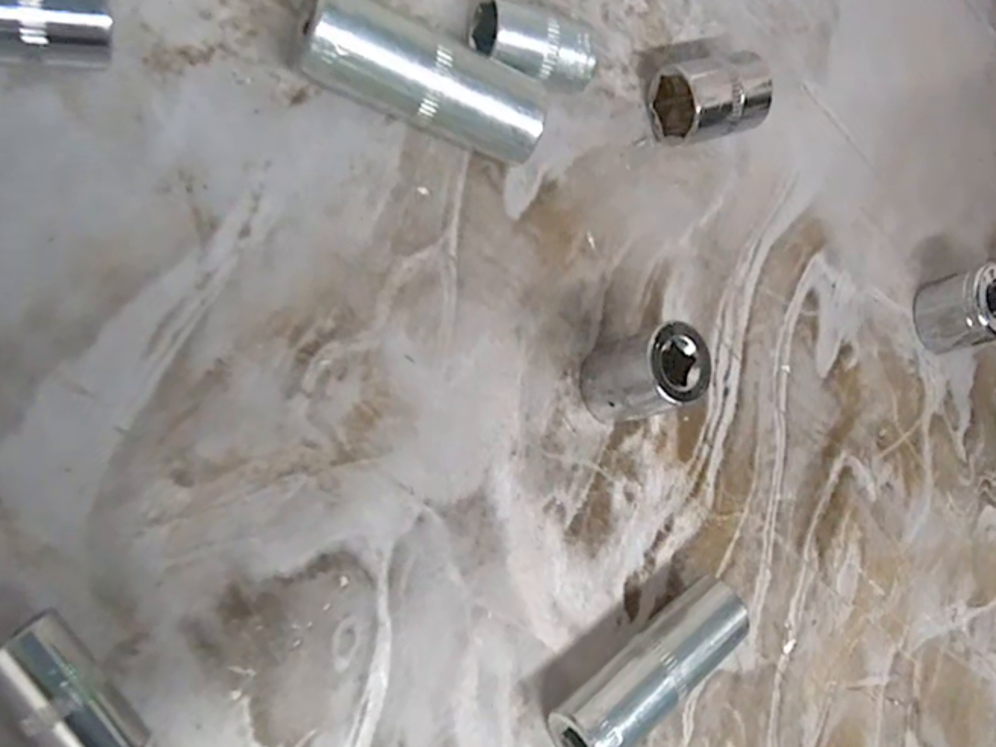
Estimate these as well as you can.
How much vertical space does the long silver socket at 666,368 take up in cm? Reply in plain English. Its top is 2.5 centimetres up.
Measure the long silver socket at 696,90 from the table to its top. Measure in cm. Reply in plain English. Its top is 1.6 centimetres up.
